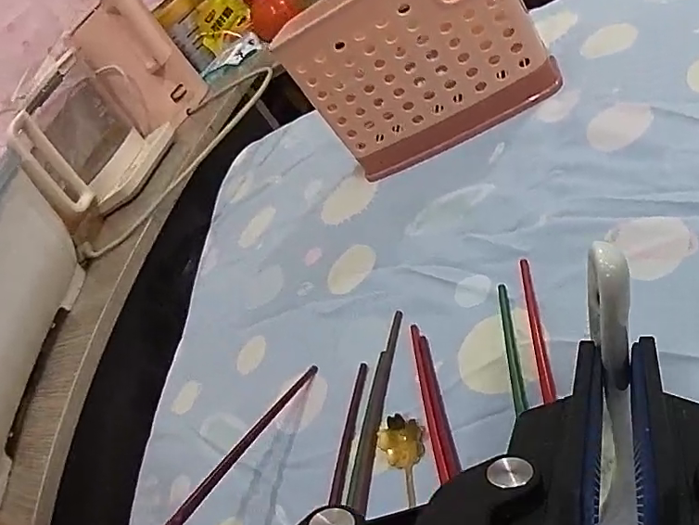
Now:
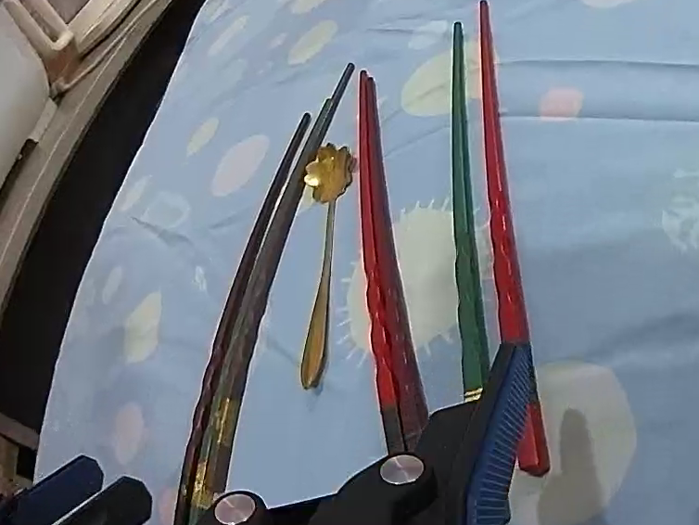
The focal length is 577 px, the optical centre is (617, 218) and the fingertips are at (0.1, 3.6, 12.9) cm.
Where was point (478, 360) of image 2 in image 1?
out of view
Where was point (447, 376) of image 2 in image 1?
out of view
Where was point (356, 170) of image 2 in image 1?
[427, 440]
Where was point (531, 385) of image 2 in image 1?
out of view
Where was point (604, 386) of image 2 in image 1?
out of view
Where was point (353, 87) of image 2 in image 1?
[406, 343]
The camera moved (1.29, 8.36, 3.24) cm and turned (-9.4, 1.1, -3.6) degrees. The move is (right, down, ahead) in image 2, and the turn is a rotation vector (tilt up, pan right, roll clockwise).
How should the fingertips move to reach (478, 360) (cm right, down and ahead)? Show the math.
In image 1: out of view, so can't triangulate
Estimated depth ≈ 16.8 cm
Right of the camera ≈ -4.2 cm
Down from the camera ≈ 4.3 cm
From the fingertips = (right, down, depth) − fingertips = (-4.2, 4.3, 16.8) − (0.1, 3.6, 12.9) = (-4.3, 0.7, 3.9) cm
Is that point where the fingertips would close? no
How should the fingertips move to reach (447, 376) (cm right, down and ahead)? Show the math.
In image 1: out of view, so can't triangulate
Estimated depth ≈ 17.2 cm
Right of the camera ≈ -5.4 cm
Down from the camera ≈ 5.0 cm
From the fingertips = (right, down, depth) − fingertips = (-5.4, 5.0, 17.2) − (0.1, 3.6, 12.9) = (-5.5, 1.4, 4.3) cm
Is that point where the fingertips would close? no
